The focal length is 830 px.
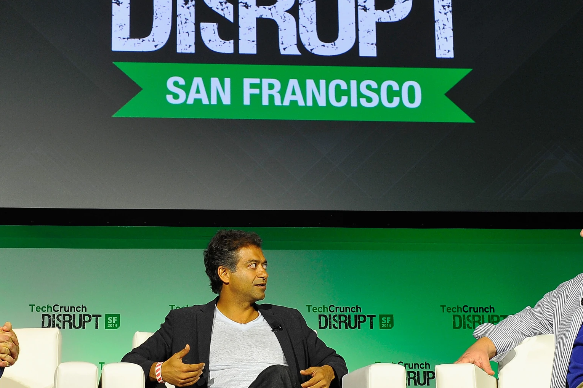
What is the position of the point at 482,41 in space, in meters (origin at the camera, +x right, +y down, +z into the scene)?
(0.91, -0.72, 4.03)

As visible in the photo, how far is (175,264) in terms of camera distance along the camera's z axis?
3.89 meters

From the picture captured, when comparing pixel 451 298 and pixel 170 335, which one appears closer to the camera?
pixel 170 335

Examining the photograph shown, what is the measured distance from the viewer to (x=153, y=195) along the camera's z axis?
146 inches

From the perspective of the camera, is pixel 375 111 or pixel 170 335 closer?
pixel 170 335

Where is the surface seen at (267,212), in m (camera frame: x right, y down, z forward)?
(-0.11, 0.08, 3.77)

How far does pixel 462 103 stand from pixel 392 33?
18.3 inches

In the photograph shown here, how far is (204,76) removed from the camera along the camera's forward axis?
3.86m

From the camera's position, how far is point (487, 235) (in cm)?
410

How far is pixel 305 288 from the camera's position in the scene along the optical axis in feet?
12.9

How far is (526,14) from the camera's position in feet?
13.4

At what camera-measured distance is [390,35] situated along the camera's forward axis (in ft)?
13.1

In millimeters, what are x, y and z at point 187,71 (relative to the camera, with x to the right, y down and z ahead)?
(-480, -563, 3846)

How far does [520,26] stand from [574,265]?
1.18 metres

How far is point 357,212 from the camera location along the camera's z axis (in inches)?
150

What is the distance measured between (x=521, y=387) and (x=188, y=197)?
5.39 feet

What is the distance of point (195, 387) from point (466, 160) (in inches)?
70.5

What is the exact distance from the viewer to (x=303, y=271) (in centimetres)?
395

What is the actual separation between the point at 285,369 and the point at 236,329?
1.89 feet

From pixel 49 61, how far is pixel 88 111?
291 mm

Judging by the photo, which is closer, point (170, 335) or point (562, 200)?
point (170, 335)
